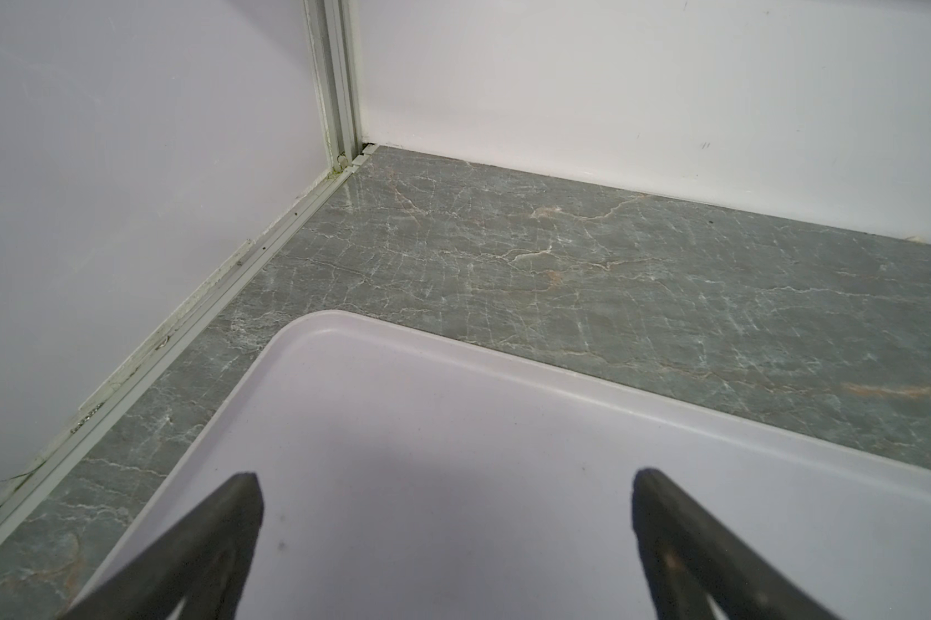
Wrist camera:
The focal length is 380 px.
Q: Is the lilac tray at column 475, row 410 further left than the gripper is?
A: nope
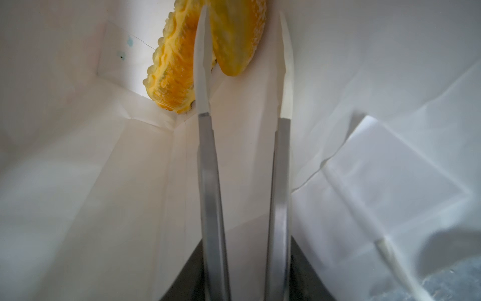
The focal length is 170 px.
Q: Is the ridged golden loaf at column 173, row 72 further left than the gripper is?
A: yep
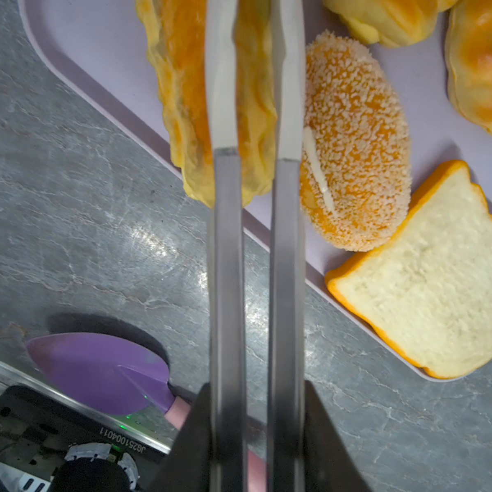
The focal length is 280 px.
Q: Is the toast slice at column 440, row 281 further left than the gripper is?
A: nope
